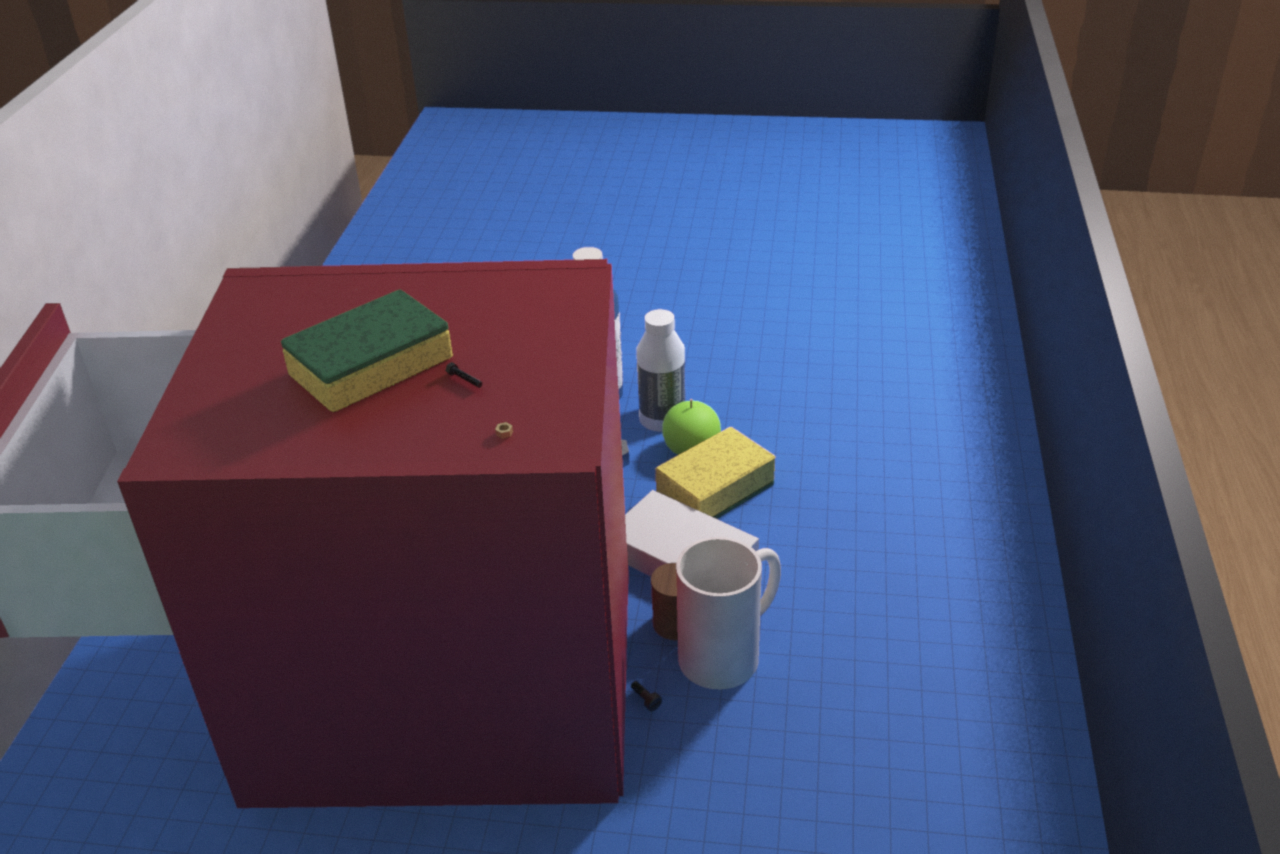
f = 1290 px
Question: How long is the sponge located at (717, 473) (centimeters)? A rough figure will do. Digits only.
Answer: 11

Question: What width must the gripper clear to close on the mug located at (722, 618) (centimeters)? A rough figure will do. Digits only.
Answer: 7

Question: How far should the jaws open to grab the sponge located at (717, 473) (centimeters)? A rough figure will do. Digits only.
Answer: 8

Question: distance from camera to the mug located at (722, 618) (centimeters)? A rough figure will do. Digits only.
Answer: 104

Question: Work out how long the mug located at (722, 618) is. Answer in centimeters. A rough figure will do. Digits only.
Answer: 13

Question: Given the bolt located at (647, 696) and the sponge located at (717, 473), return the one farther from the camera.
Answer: sponge

